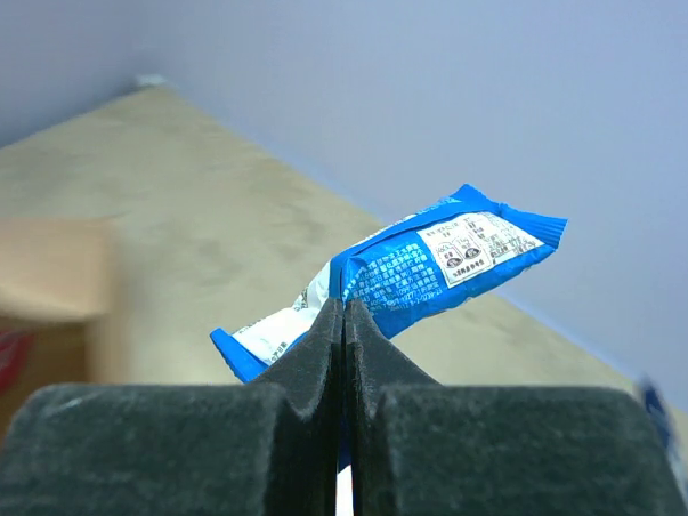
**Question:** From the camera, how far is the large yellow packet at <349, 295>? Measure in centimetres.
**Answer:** The camera can't see the large yellow packet from here.

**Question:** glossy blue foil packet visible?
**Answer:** Yes.

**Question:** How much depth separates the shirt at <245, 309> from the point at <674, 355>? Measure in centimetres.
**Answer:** I can't see the shirt here.

